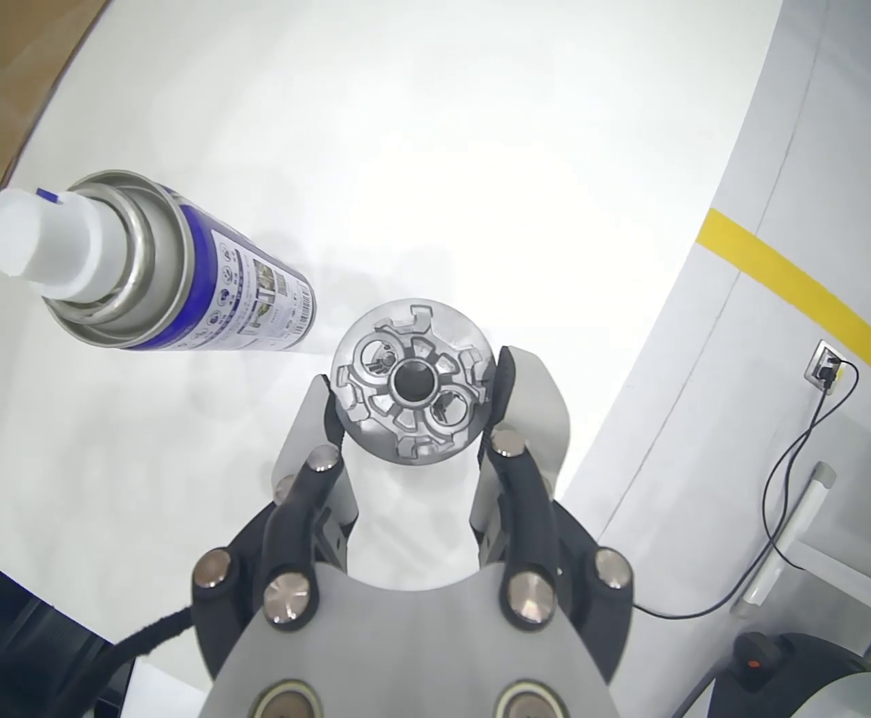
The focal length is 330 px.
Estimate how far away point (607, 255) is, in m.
0.160
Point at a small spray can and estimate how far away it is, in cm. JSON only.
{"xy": [128, 265], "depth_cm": 6.6}
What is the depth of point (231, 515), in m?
0.173
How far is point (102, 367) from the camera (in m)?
0.171
